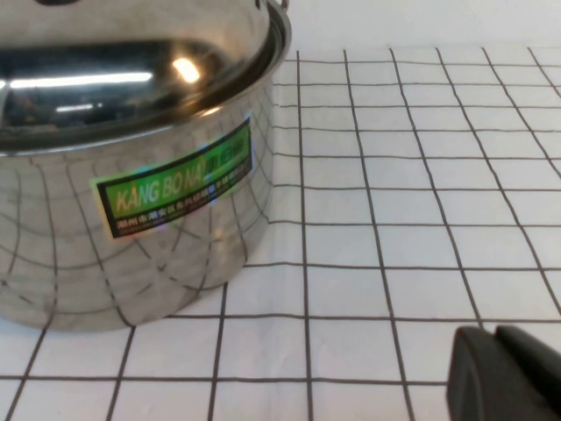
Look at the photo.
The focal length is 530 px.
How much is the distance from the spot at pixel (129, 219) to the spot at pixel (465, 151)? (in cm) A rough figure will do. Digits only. 30
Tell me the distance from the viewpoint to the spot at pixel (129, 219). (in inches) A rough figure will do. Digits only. 9
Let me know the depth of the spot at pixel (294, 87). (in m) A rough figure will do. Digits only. 0.50
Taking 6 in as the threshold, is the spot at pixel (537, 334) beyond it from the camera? Yes
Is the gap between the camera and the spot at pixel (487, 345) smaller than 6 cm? No
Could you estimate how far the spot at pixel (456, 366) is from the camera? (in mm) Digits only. 114
